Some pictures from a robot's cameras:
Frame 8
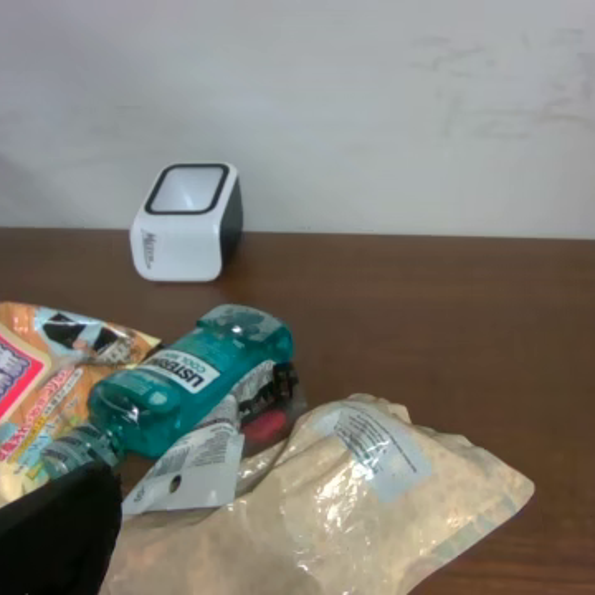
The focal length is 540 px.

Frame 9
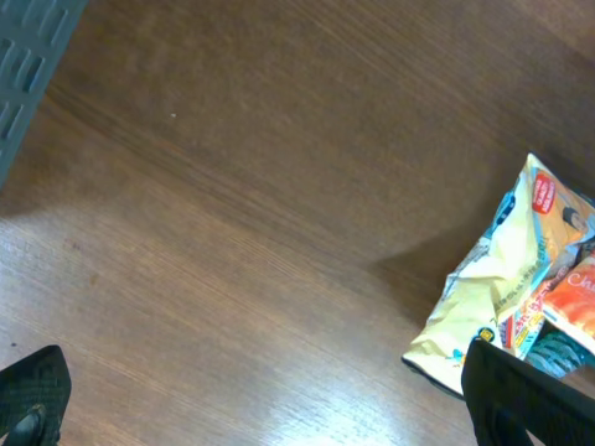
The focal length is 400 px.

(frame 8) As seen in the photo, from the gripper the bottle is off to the left.
